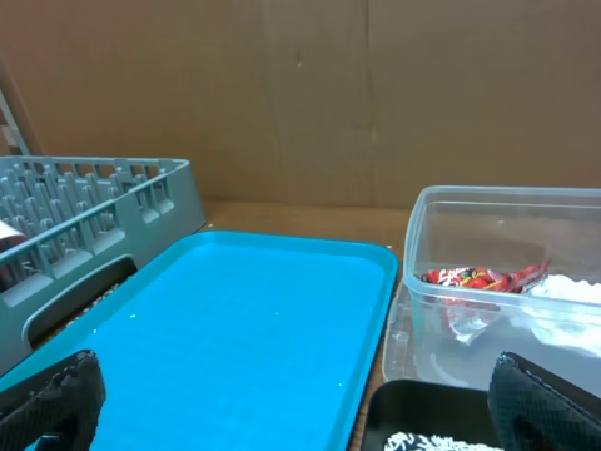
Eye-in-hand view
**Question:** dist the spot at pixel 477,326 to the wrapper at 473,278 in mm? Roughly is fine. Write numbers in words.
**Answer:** one hundred six millimetres

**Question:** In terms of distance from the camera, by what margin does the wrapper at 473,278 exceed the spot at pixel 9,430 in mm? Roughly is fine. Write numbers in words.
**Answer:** two hundred ninety-five millimetres

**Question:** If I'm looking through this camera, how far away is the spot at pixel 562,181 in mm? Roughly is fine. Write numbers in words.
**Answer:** five hundred thirty-two millimetres

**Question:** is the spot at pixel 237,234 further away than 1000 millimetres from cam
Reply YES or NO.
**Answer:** NO

